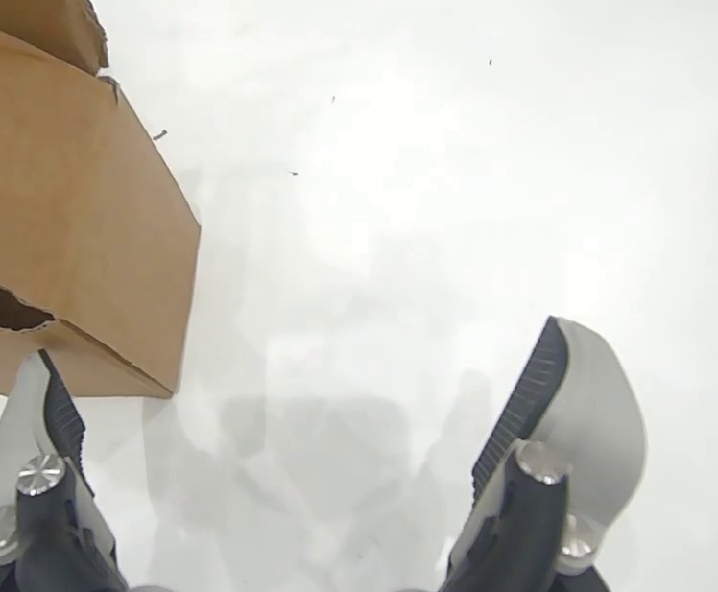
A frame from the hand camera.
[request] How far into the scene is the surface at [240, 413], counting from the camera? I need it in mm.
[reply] 166 mm
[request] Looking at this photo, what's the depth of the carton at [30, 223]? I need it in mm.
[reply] 101 mm
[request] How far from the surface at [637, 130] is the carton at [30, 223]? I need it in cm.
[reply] 23.8 cm
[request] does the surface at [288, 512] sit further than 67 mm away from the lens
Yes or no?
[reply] Yes
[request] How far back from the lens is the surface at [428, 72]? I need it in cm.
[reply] 23.8 cm
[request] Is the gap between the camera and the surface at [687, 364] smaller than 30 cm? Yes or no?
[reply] Yes
